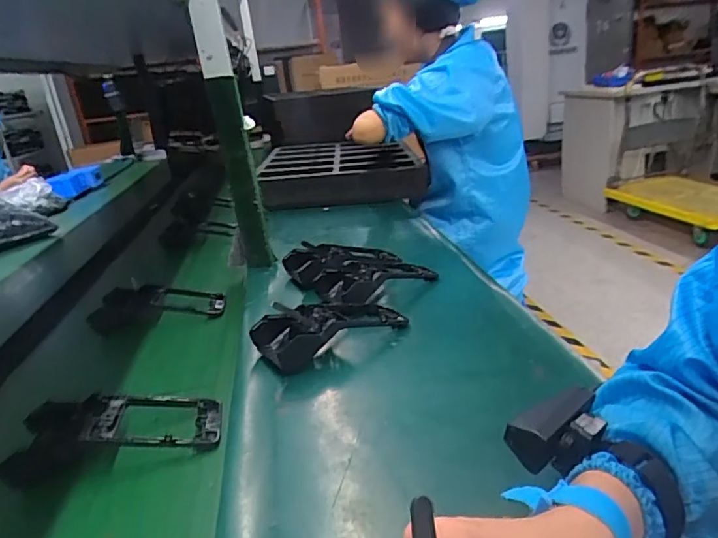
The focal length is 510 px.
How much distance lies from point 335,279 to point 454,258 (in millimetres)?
213

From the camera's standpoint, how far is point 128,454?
465 millimetres

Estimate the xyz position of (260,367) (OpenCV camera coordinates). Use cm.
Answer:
(-11.2, 11.2, 58.0)

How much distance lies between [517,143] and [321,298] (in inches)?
31.37

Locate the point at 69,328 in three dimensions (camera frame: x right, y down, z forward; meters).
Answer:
(-0.401, 0.082, 0.712)

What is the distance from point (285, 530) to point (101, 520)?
164 mm

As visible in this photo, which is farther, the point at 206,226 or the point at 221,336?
the point at 206,226

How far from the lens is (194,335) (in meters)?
0.708

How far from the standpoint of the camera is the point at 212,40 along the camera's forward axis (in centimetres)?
72.3

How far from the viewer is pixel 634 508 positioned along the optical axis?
0.293 metres

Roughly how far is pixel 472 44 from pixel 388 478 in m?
1.125

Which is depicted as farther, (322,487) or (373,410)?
(373,410)

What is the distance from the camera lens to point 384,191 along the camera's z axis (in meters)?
1.266

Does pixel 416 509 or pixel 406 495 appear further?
pixel 406 495

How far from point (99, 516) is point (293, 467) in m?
0.162

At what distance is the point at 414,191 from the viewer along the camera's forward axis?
1288mm

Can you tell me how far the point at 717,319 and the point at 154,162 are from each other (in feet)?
8.955

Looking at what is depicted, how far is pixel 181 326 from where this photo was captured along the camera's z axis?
2.382 feet

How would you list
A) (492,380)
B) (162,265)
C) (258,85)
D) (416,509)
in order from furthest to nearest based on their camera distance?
(258,85) → (162,265) → (492,380) → (416,509)

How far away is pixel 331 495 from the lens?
39.6 cm

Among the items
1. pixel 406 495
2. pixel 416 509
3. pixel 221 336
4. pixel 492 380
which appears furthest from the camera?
pixel 221 336

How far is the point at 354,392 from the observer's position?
0.524 meters

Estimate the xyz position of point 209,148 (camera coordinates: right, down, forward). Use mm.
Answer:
(-780, -627, 2674)
